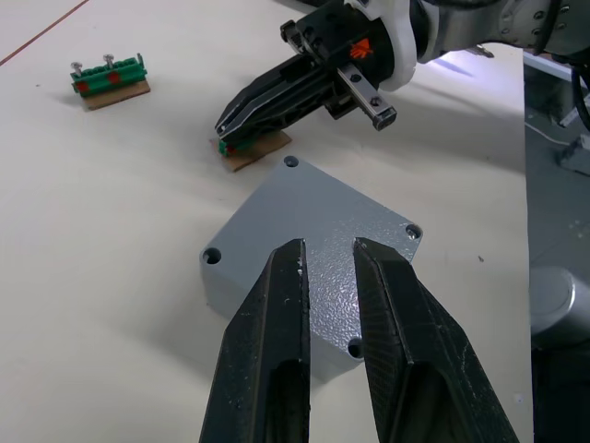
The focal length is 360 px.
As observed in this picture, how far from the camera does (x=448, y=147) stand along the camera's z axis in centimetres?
28.5

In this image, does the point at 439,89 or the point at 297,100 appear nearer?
the point at 297,100

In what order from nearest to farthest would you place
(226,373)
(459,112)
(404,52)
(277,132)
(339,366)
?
(226,373)
(339,366)
(404,52)
(277,132)
(459,112)

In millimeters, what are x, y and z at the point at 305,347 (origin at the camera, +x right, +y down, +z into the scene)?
(2, 21, 61)

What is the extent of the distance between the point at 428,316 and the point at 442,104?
28.9cm

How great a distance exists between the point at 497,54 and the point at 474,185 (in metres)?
0.19

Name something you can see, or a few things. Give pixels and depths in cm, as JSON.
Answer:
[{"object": "green-and-tan block", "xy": [251, 151], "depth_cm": 24.2}, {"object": "lid", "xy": [317, 242], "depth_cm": 16.2}]

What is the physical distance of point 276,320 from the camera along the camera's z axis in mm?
65

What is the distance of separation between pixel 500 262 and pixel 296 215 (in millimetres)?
154

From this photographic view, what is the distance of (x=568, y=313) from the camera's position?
33.9 centimetres

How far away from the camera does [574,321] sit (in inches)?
13.35

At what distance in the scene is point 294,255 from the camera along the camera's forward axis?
8.2 centimetres

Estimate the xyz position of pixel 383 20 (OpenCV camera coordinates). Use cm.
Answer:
(4.8, -11.0, 20.0)

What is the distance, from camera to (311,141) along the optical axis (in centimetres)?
25.6

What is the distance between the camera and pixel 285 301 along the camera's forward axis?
0.07m

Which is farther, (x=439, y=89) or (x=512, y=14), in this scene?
(x=439, y=89)

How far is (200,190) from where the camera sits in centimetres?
22.2

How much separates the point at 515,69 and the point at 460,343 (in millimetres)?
393
